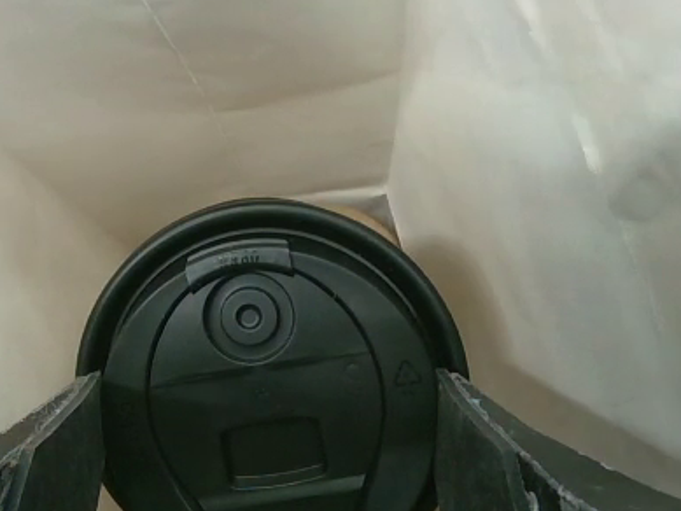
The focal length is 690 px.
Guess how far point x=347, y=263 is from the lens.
I'd estimate 15 cm.
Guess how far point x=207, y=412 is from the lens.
I'd estimate 14 cm.
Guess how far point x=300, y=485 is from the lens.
I'd estimate 14 cm.
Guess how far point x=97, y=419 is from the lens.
I'd estimate 13 cm.
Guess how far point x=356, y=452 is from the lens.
I'd estimate 14 cm.
